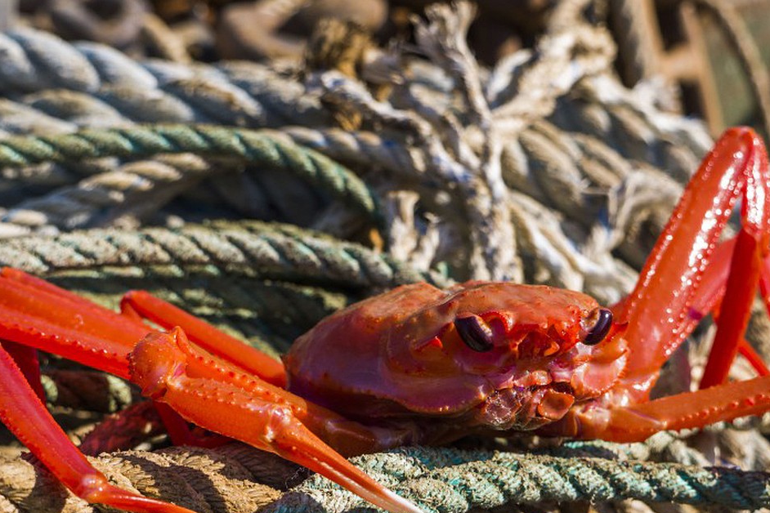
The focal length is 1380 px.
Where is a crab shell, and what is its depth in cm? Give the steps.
Pixel: (448, 367)
Endpoints: (286, 361), (624, 349)
Apparent span = √((624 - 286)² + (361 - 349)²) = 338 px
Physical span ≈ 10.0 cm
Distance = focal length × physical span / apparent span = 1380 × 10.0 / 338 = 40.8 cm
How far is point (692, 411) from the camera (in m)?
0.425
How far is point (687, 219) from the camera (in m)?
0.452
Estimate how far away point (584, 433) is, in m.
0.429
